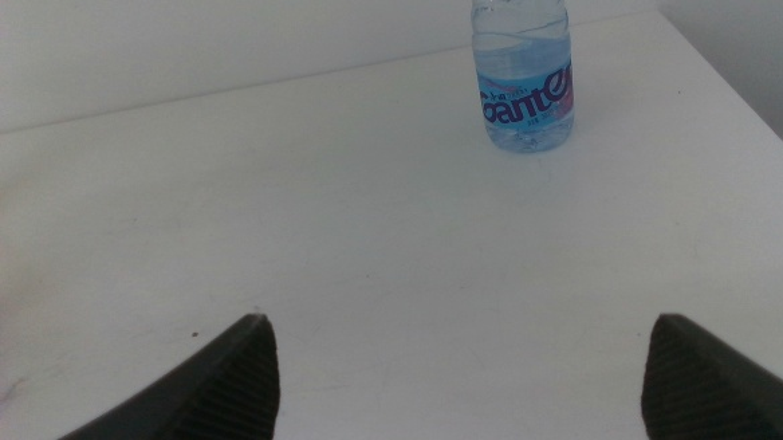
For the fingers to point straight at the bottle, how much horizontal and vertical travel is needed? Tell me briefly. 48 millimetres to the right and 44 millimetres up.
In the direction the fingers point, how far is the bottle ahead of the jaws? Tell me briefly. 289 millimetres.
